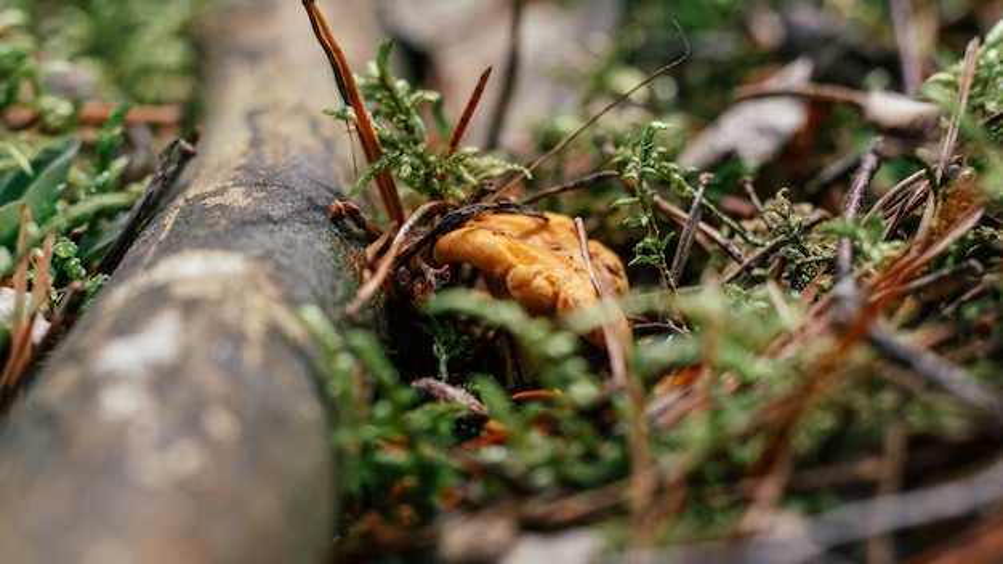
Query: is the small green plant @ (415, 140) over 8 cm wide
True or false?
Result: False
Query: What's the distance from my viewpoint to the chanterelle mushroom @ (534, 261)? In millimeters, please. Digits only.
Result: 240
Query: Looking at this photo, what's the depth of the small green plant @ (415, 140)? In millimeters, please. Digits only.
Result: 271
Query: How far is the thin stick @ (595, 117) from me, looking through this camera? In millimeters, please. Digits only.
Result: 265
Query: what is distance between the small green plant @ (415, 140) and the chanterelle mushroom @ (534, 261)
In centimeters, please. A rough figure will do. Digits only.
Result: 5
